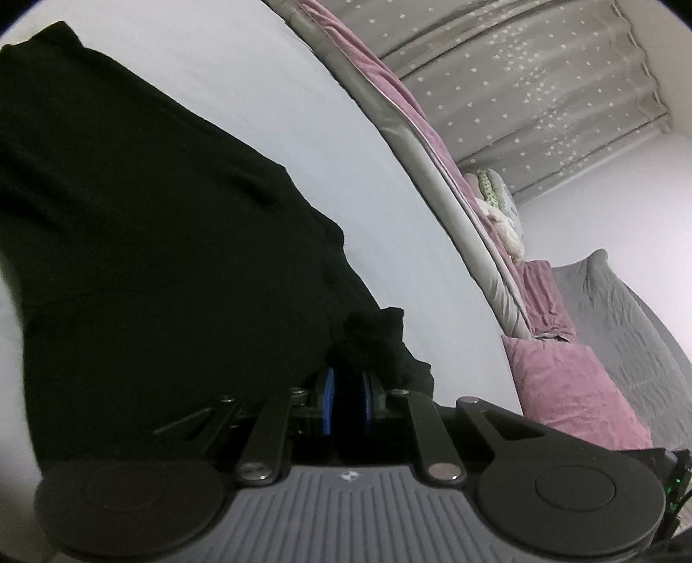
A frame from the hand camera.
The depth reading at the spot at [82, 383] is 7 centimeters.
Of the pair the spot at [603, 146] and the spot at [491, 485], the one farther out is the spot at [603, 146].
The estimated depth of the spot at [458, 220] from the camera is 77 centimeters.
